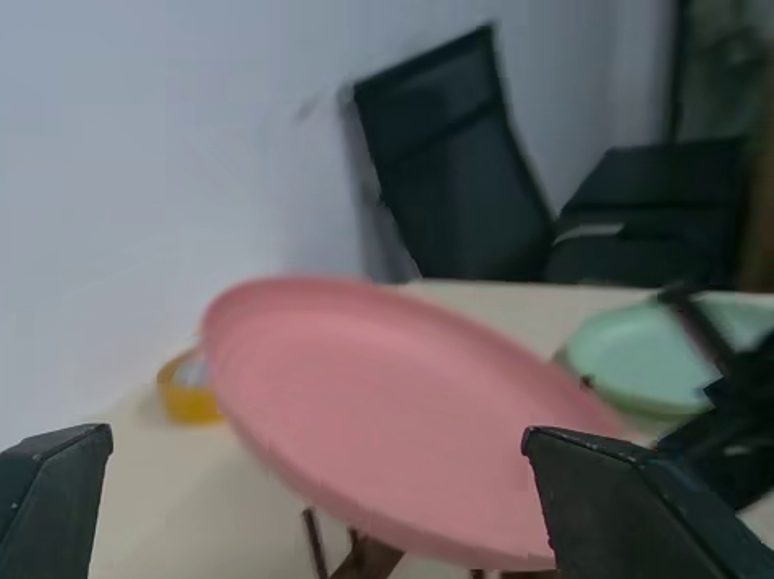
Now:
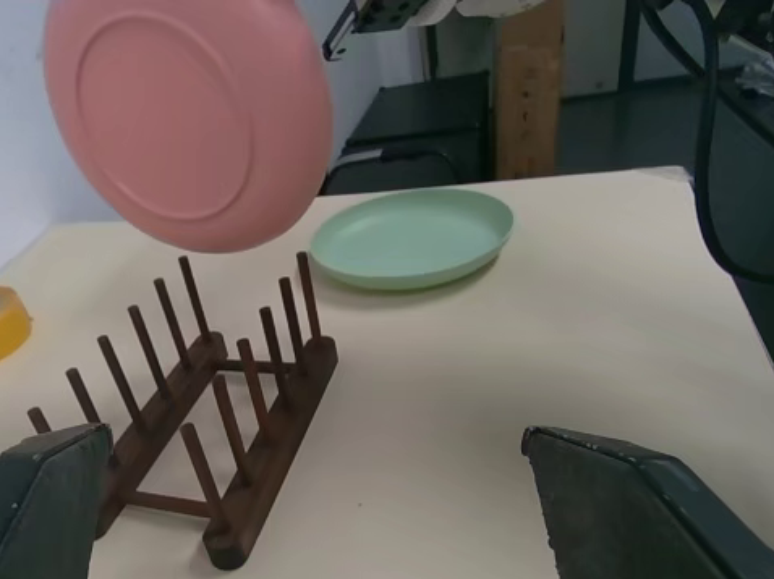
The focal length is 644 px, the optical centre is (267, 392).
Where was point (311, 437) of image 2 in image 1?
hidden
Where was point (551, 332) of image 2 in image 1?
out of view
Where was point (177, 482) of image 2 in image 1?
out of view
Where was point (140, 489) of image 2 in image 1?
out of view
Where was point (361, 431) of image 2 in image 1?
out of view
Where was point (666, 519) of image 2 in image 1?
on the gripper
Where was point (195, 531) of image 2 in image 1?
out of view
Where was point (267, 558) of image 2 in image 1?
out of view
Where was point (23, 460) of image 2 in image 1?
on the gripper
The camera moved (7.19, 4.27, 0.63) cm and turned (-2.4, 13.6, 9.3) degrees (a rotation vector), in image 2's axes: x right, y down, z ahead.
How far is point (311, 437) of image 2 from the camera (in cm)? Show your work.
Same point in image 1: hidden, so can't triangulate
Depth by eye ≈ 41.2 cm
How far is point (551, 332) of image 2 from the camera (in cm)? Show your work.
Same point in image 1: out of view, so can't triangulate
Depth by eye ≈ 44.6 cm
